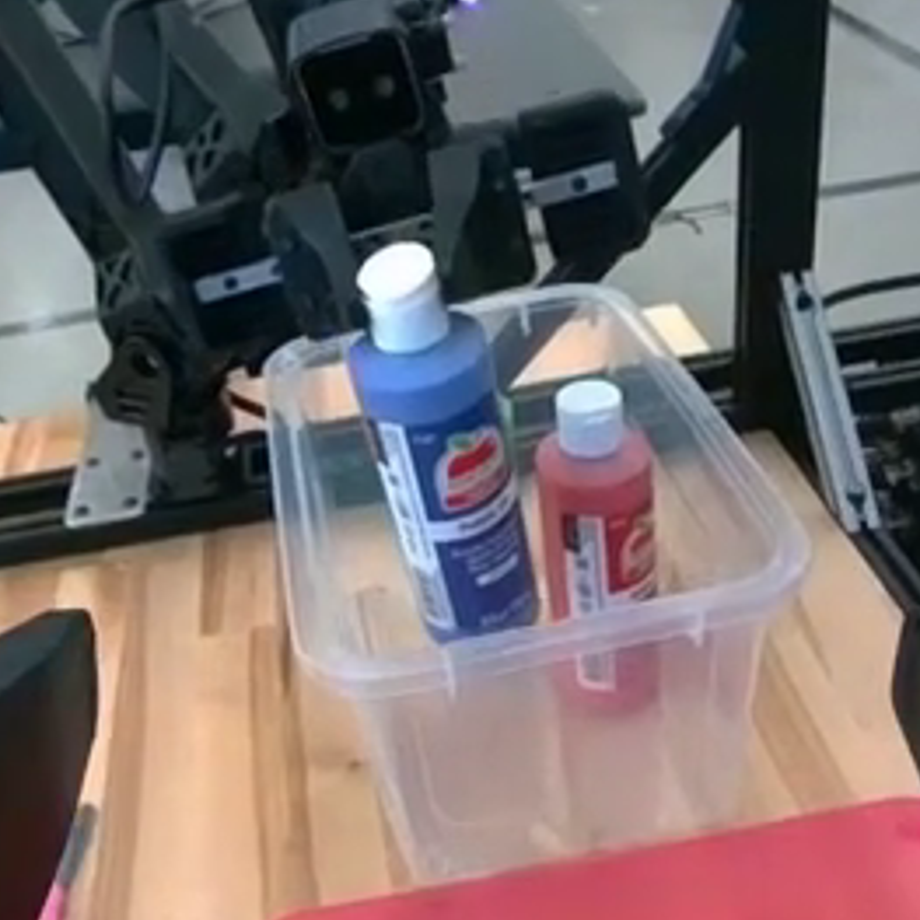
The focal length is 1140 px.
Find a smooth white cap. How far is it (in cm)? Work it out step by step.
Pixel: (404, 302)
Opposite edges: (389, 245), (417, 349)
Size in the image = √((417 − 389)² + (349 − 245)²) = 108 px
Actual size ≈ 3.7 cm
Depth = focal length × actual size ÷ size in the image = 1140 × 3.7 ÷ 108 = 39.1 cm
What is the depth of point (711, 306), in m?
2.593
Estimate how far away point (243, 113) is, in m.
0.528
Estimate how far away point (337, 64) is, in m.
0.426
